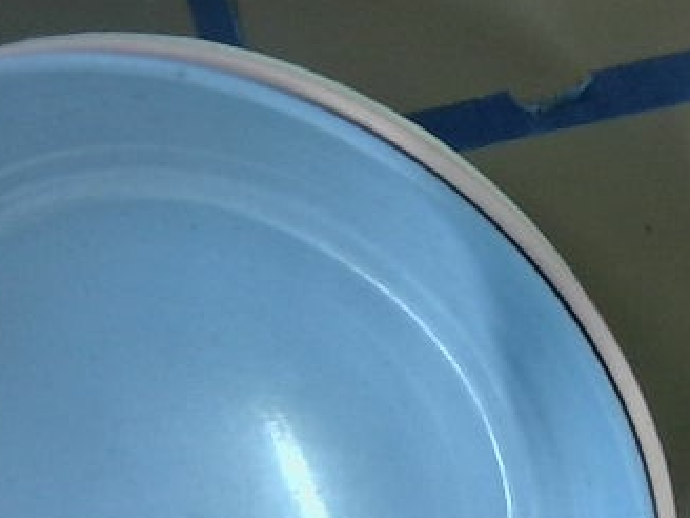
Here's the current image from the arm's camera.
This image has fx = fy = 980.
the spot at (548, 346) distance from lens (inches): 7.1
the spot at (331, 464) distance from lens (inches): 8.5
the spot at (282, 285) distance from lens (inches): 8.0
